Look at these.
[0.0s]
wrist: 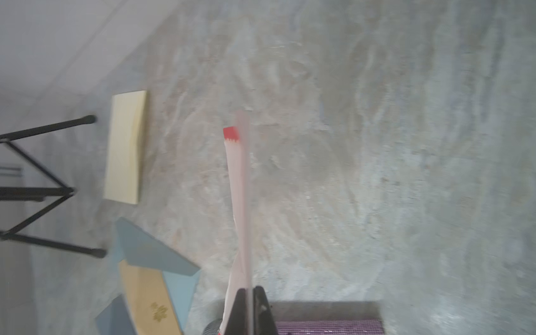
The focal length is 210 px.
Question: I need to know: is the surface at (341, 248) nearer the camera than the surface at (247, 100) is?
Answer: yes

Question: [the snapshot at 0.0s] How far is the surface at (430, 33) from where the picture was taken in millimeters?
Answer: 267

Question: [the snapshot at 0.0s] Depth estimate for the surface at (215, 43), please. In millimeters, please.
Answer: 377

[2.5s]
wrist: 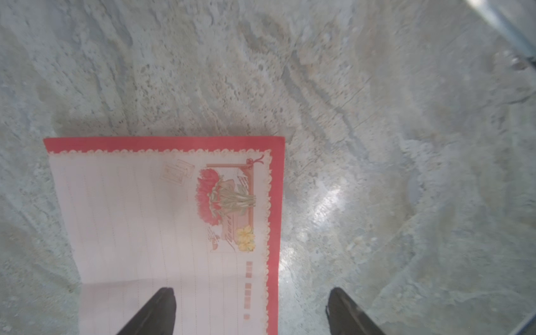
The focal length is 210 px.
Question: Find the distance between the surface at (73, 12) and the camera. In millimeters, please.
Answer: 101

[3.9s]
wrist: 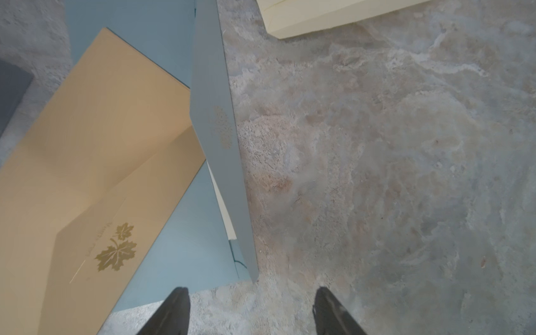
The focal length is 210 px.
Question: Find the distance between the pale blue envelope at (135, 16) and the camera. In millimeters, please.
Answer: 162

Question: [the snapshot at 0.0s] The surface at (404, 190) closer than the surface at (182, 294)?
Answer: yes

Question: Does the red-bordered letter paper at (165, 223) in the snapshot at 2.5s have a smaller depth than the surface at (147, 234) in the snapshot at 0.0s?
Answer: yes

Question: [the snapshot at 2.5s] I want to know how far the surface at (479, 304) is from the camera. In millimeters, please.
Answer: 157

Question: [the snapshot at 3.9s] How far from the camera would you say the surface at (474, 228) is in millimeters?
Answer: 233

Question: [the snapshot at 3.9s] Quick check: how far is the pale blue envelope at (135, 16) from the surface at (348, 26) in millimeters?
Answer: 187

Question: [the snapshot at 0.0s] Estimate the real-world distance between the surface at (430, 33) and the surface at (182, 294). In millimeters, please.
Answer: 494

